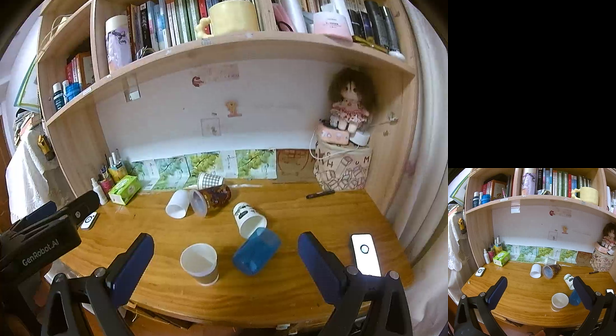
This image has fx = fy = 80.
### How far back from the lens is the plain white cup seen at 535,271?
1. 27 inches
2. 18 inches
2.

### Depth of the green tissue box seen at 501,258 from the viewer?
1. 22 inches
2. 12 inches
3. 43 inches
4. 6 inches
1.

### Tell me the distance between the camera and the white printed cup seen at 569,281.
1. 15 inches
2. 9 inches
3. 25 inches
1.

